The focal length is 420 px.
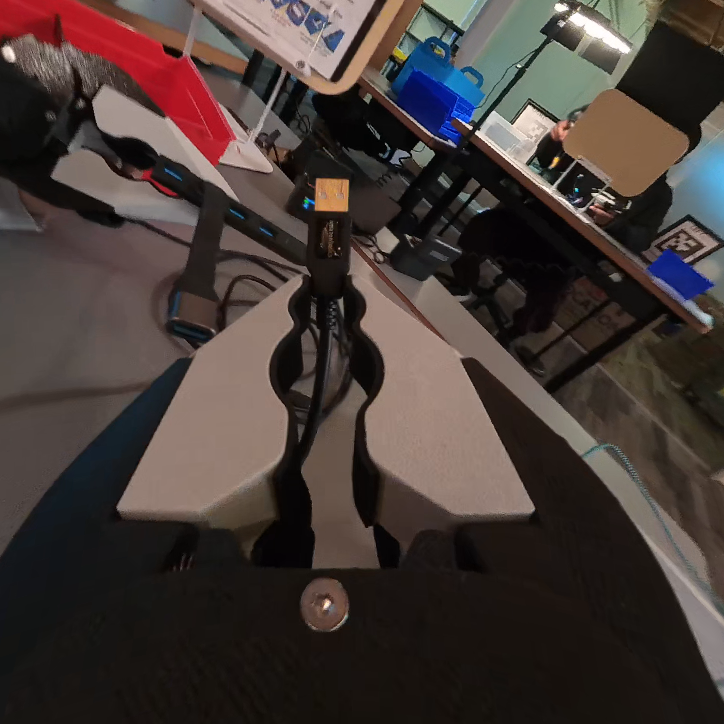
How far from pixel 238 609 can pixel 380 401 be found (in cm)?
4.4

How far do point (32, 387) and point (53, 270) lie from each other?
0.362ft

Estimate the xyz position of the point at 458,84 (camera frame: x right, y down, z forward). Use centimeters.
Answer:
(48.5, -141.7, 201.3)

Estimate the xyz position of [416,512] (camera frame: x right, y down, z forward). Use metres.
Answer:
(0.008, 0.023, 0.071)

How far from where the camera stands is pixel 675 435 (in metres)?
3.73

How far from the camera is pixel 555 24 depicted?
4.627 ft

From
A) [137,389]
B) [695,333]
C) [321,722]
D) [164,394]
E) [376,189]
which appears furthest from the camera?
[695,333]

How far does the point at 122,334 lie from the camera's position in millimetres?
308

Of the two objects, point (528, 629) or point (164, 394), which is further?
point (164, 394)

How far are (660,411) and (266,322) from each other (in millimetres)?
4617

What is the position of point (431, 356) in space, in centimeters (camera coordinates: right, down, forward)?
(1.6, -0.2, 9.9)

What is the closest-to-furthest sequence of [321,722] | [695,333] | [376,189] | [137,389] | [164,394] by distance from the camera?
[321,722] < [164,394] < [137,389] < [376,189] < [695,333]

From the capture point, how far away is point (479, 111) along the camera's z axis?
337.8cm

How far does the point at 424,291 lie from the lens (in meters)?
0.72

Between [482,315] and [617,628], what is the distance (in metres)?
2.93

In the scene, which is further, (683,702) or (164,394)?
(164,394)

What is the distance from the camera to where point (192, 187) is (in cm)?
21.4

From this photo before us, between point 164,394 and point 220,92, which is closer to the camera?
point 164,394

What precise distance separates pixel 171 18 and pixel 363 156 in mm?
2851

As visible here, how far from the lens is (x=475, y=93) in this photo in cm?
213.9

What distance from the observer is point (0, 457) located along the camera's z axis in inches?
8.58

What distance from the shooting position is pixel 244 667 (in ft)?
0.16

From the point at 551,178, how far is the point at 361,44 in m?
1.65
